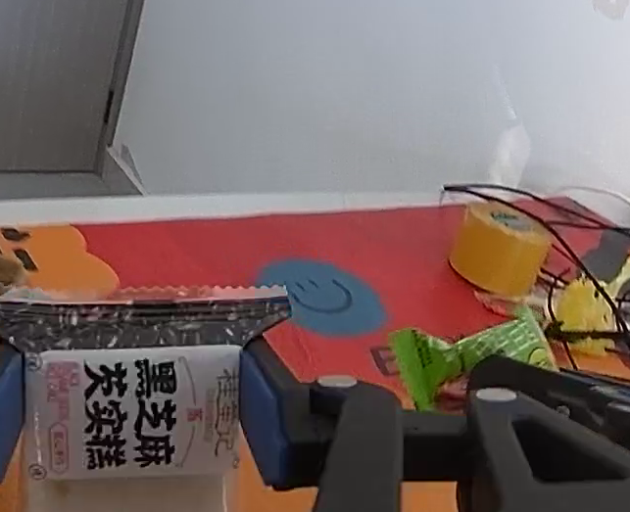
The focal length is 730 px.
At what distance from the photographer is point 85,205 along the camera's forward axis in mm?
515

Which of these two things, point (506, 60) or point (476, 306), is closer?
point (476, 306)

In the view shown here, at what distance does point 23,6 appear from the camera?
5.664 ft

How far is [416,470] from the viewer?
10.7cm

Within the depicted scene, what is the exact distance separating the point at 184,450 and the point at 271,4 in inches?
57.25

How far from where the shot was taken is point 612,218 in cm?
89.5

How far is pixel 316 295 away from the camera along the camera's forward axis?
507mm

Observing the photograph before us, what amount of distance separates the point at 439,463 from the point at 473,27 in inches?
42.34

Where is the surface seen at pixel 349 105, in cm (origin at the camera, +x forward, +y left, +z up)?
(132.1, -6.7, 27.2)

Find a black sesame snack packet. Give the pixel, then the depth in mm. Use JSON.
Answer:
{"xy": [128, 408], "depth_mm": 131}

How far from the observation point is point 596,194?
923 millimetres

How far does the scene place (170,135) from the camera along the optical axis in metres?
1.830

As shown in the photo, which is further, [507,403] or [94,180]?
[94,180]

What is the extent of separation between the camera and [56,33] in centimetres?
183.4

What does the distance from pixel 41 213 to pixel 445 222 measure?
381 millimetres

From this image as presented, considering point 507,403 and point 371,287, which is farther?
point 371,287

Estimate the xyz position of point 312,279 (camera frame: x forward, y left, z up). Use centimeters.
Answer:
(52.6, 0.2, -1.7)

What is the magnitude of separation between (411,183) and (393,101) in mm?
146
